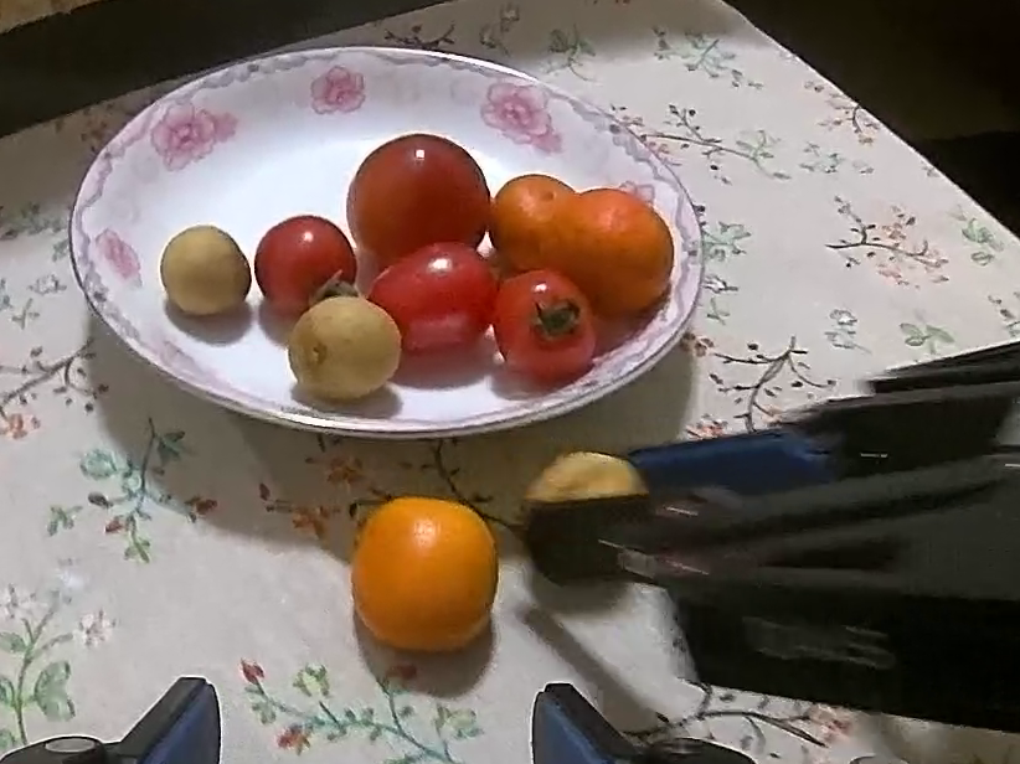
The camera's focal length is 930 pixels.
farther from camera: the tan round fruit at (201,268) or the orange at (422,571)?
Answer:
My answer is the tan round fruit.
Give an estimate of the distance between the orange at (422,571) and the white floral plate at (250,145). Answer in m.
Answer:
approx 0.181 meters
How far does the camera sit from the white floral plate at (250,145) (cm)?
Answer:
Roughly 30.2 centimeters from the viewpoint.
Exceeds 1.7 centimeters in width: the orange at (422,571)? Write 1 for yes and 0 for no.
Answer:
1
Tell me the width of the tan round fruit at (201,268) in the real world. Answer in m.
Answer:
0.024 meters
